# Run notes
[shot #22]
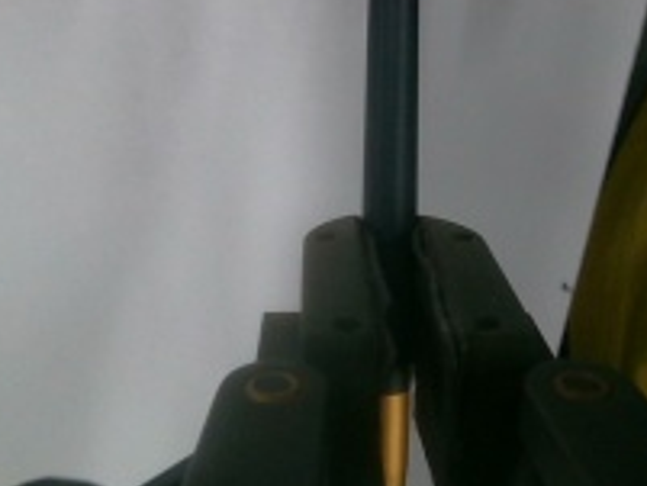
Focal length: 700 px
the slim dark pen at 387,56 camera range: 0.089 m
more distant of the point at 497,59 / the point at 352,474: The point at 497,59
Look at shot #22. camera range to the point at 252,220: 0.156 m
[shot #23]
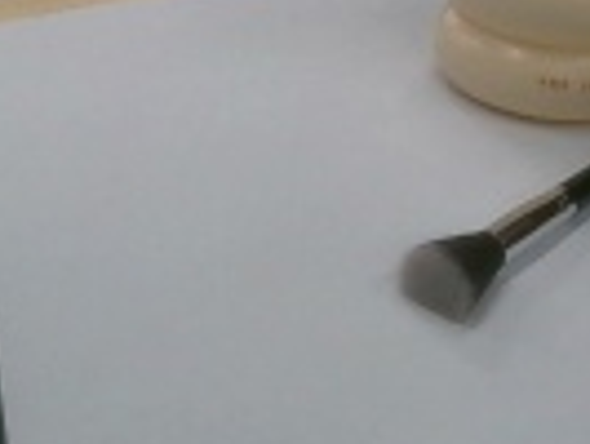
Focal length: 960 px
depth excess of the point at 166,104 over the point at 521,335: 0.119 m
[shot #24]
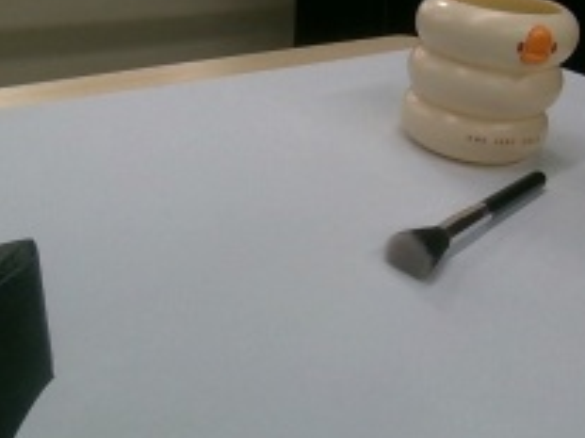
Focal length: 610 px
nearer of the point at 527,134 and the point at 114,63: The point at 527,134
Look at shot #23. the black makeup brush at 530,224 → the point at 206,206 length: 0.108 m
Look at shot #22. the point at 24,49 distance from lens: 0.149 m
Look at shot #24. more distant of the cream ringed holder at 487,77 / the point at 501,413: The cream ringed holder at 487,77
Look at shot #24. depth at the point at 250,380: 0.228 m
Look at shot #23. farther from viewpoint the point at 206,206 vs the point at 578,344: The point at 206,206
